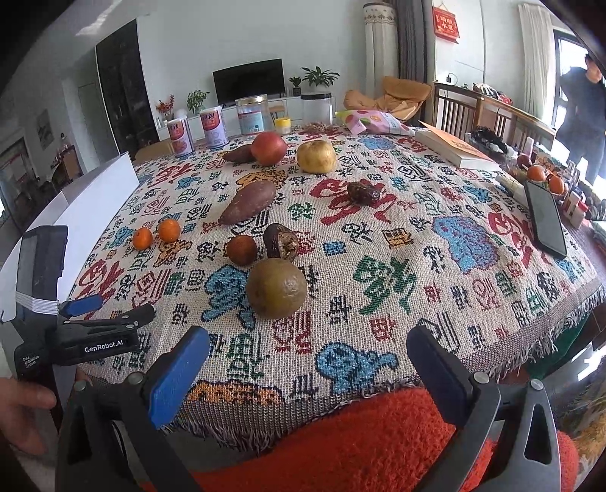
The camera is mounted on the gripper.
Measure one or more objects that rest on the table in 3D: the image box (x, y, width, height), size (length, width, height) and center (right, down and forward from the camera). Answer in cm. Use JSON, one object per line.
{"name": "brown round fruit", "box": [246, 258, 62, 61], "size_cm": [4.0, 3.9, 4.4], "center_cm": [-2.0, 4.0, 17.9]}

